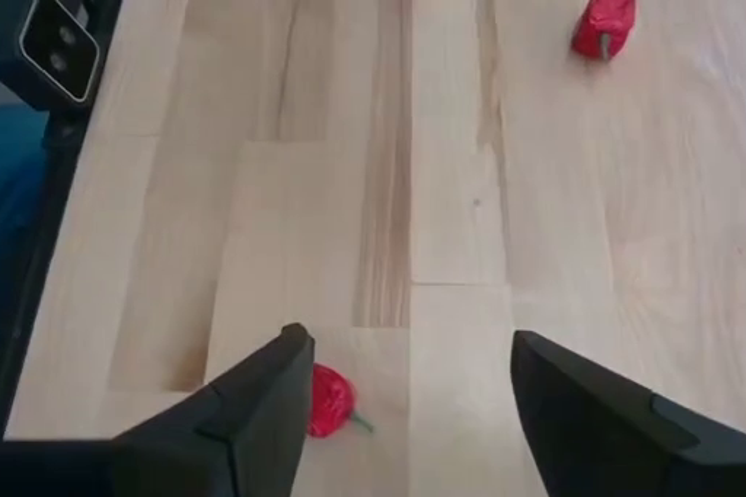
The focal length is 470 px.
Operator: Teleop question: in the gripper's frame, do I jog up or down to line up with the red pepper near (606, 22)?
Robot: up
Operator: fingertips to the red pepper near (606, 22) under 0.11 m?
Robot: no
